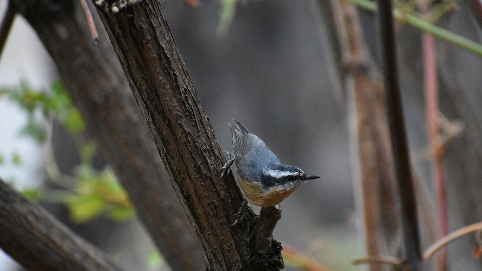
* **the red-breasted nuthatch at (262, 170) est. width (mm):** 42
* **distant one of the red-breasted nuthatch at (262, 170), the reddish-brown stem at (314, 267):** reddish-brown stem
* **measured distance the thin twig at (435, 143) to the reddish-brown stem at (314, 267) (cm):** 25.4
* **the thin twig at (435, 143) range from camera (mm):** 923
